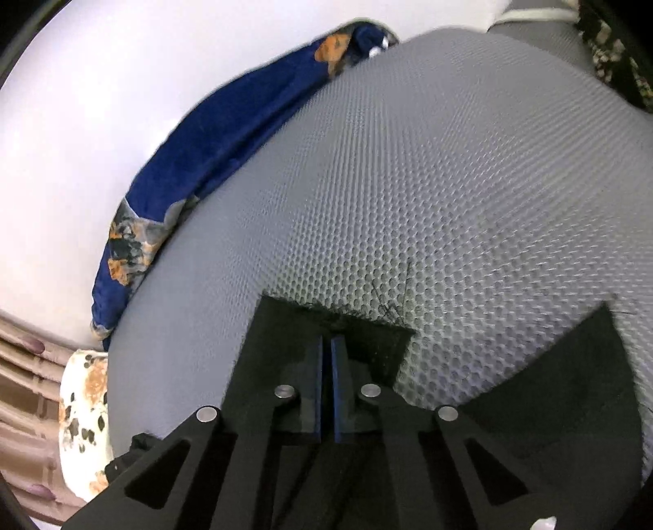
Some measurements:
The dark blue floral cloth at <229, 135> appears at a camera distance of 28.0 centimetres.
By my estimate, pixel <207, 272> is 26.0 centimetres from the camera.
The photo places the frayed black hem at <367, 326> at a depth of 13.1 centimetres.
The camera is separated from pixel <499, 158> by 11.5 centimetres.
